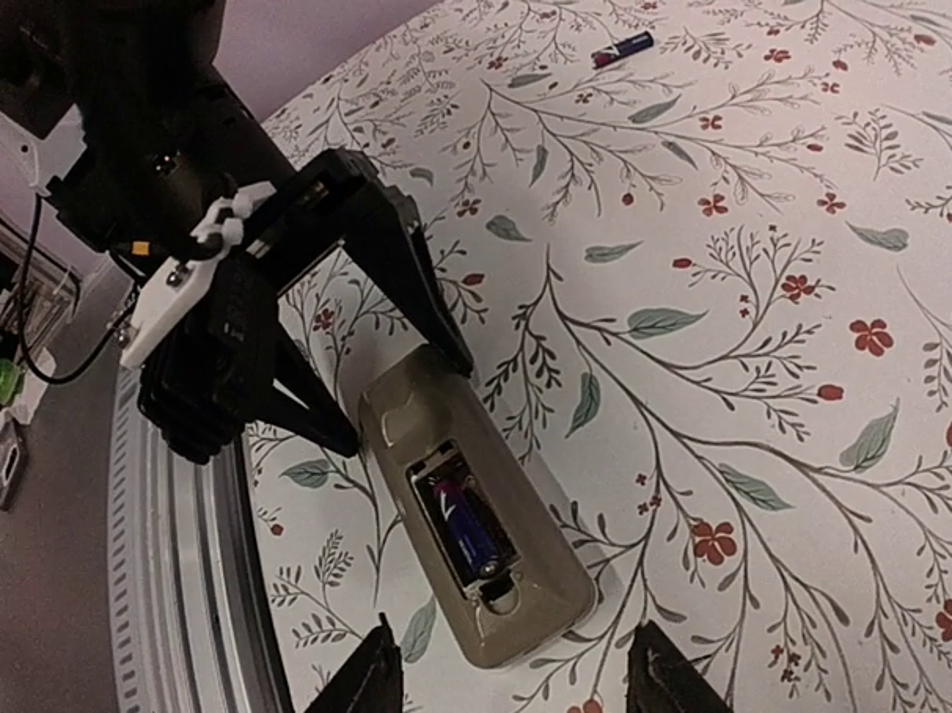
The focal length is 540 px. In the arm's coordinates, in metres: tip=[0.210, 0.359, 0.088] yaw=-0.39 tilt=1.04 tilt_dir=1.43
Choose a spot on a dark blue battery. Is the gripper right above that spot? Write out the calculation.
Dark blue battery: at (483, 556)
Going straight down, the gripper lands at: (608, 651)
Gap right in the picture ≈ -0.033 m
Gap up in the picture ≈ 0.033 m
Picture right, in the arm's axes = (cos(yaw), sin(yaw)) = (cos(-0.39), sin(-0.39)) = (0.925, -0.380)
Picture up, in the arm's axes = (-sin(yaw), cos(yaw)) = (0.380, 0.925)
Move = gap right × picture right + gap up × picture up = -0.033 × (0.925, -0.380) + 0.033 × (0.380, 0.925) = (-0.018, 0.043) m
Target = tip + move = (0.210, 0.359) + (-0.018, 0.043) = (0.192, 0.402) m
Length of the move = √((-0.018)² + 0.043²) = 0.047 m
Lined up (within 0.02 m)? 0.047 ≥ 0.02, so no
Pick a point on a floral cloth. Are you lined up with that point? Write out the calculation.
Floral cloth: at (720, 247)
Going straight down, the gripper lands at: (608, 651)
Gap right in the picture ≈ 0.067 m
Gap up in the picture ≈ 0.150 m
Picture right, in the arm's axes = (cos(yaw), sin(yaw)) = (cos(-0.39), sin(-0.39)) = (0.925, -0.380)
Picture up, in the arm's axes = (-sin(yaw), cos(yaw)) = (0.380, 0.925)
Move = gap right × picture right + gap up × picture up = 0.067 × (0.925, -0.380) + 0.150 × (0.380, 0.925) = (0.119, 0.113) m
Target = tip + move = (0.210, 0.359) + (0.119, 0.113) = (0.329, 0.472) m
Length of the move = √(0.119² + 0.113²) = 0.164 m
Lined up (within 0.02 m)? 0.164 ≥ 0.02, so no
